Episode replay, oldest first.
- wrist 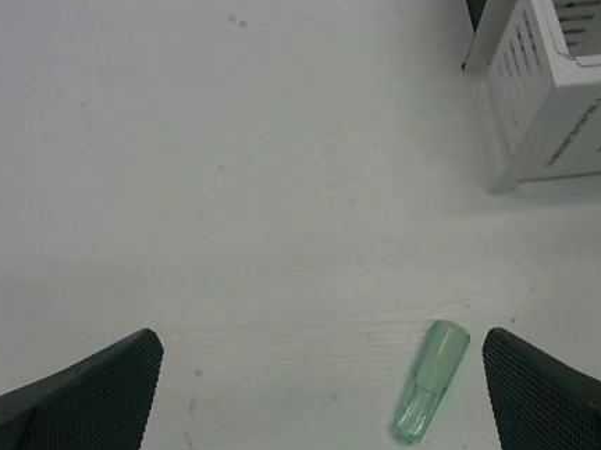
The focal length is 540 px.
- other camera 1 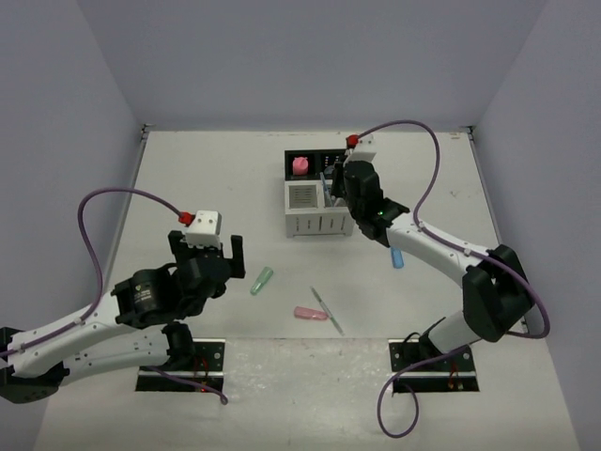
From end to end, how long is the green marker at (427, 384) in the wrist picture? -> 86 millimetres.
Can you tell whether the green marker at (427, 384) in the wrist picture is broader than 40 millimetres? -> No.
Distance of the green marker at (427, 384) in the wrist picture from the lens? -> 353 millimetres.
